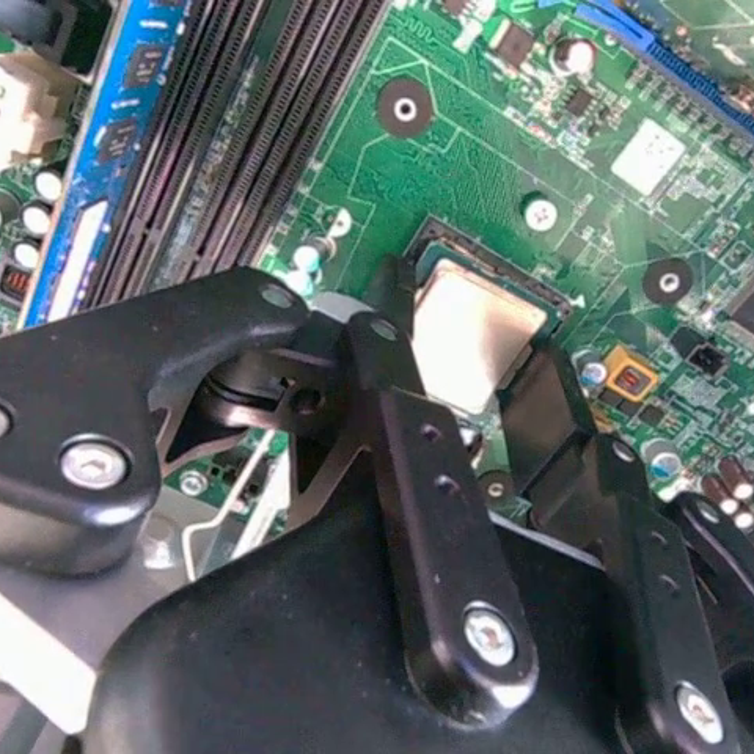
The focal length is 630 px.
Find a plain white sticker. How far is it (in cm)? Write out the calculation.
Position in the image: (649, 157)
Edges: (629, 143), (668, 172)
Apparent size = sqrt((668 - 629)^2 + (172 - 143)^2) = 49 px
Actual size ≈ 1.1 cm
Distance = focal length * actual size / apparent size = 630 * 1.1 / 49 = 14.1 cm
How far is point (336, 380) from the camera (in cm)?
10.8
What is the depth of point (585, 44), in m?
0.117
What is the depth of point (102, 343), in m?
0.080
